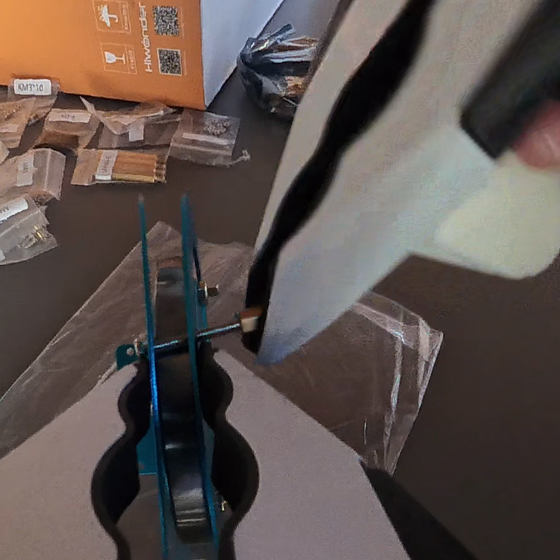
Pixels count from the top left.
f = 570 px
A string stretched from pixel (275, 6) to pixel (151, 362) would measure 0.49 m.
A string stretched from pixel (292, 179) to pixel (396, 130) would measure 0.03 m.
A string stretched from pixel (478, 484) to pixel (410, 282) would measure 0.12 m.
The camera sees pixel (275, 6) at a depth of 0.56 m.
